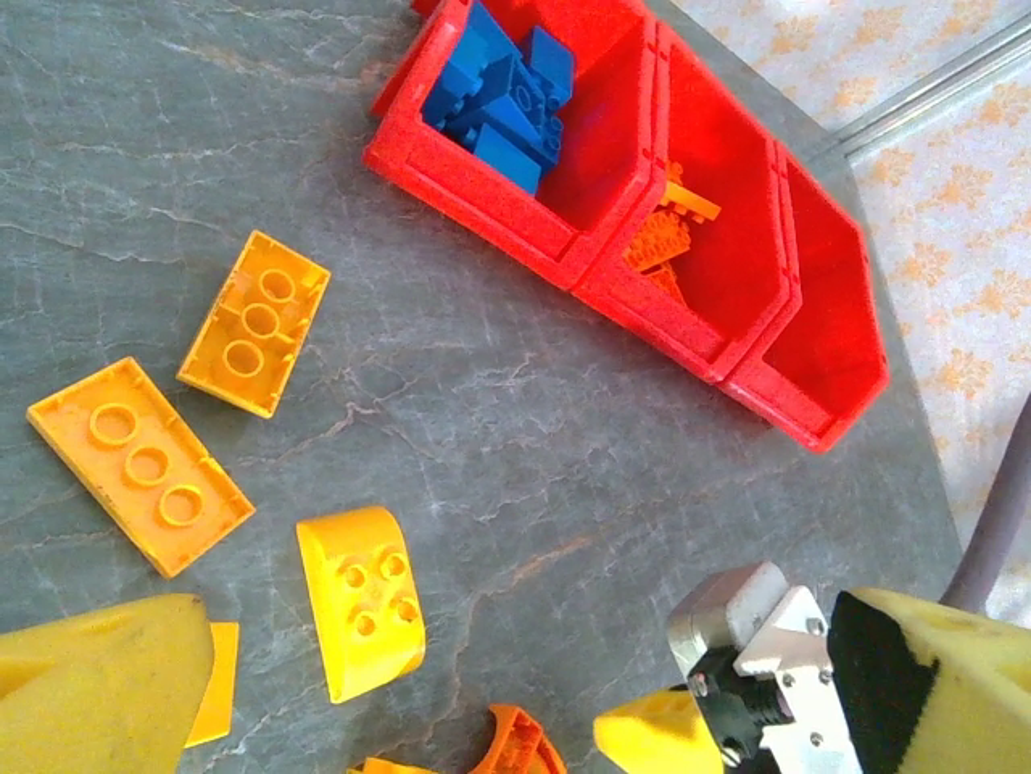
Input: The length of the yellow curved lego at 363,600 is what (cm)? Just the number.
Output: 6.0
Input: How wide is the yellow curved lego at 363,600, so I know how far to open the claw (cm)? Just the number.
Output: 3.6
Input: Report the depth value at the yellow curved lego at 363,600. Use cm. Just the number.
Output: 21.5
